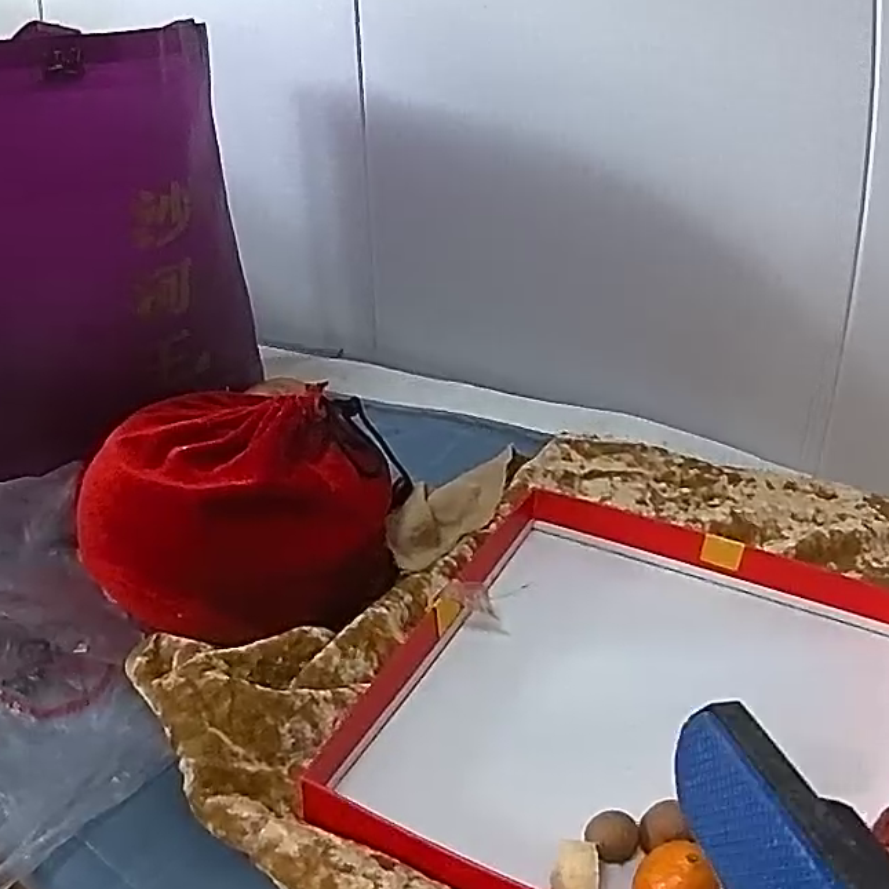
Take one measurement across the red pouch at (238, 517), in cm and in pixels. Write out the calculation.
Physical size ~ 16.4 cm
Edge pixels: (78, 524), (389, 511)
Size in pixels = sqrt((389 - 78)**2 + (524 - 511)**2) = 311 px
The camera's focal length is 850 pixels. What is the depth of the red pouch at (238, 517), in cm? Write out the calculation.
Depth = focal length * physical size / size in pixels = 850 * 16.4 / 311 = 44.8 cm
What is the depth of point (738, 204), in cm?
50.9
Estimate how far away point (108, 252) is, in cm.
46.2
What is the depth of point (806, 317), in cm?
51.2
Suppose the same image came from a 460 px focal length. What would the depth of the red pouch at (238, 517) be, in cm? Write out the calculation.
Depth = focal length * physical size / size in pixels = 460 * 16.4 / 311 = 24.3 cm
